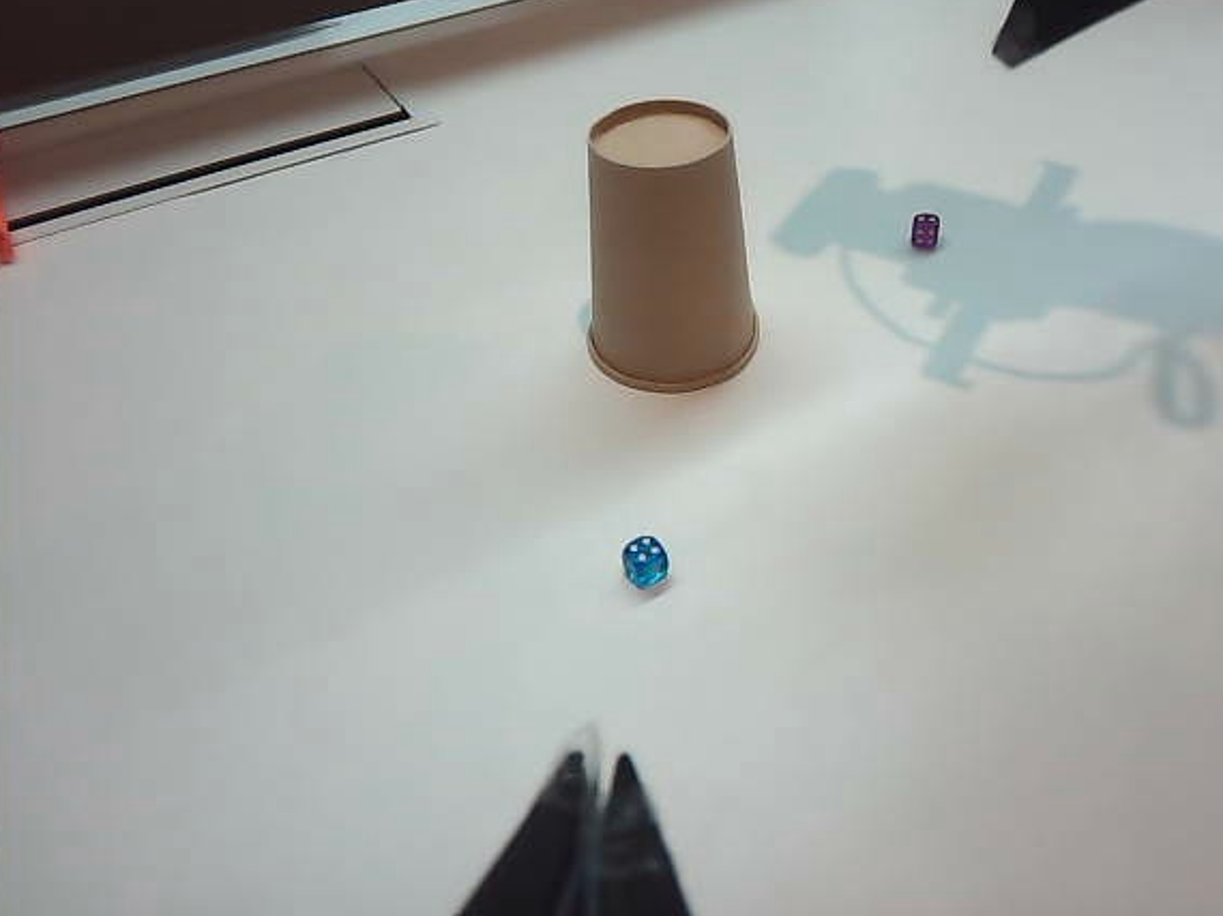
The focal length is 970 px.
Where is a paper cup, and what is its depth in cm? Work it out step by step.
Location: (672, 245)
Opposite edges: (673, 99), (673, 393)
Span in pixels = 393 - 99 = 294 px
Real span: about 11.2 cm
Depth = focal length * real span / span in pixels = 970 * 11.2 / 294 = 37.0 cm
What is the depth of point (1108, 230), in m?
0.46
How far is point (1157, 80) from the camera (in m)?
0.57
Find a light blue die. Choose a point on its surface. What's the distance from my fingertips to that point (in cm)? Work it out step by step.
Where the fingertips would meet: at (594, 794), depth: about 9.5 cm
Light blue die: at (644, 565), depth: about 31.1 cm
Forward = object depth - fingertip depth = 31.1 - 9.5 = 21.6 cm
Right of the fingertips: about -0.5 cm
Down from the fingertips: about 1.4 cm
Distance = sqrt(forward^2 + right^2 + down^2) = sqrt(21.6^2 + (-0.5)^2 + 1.4^2) = 21.7 cm
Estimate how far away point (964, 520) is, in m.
0.33
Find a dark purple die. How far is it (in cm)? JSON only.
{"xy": [927, 228], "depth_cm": 45.0}
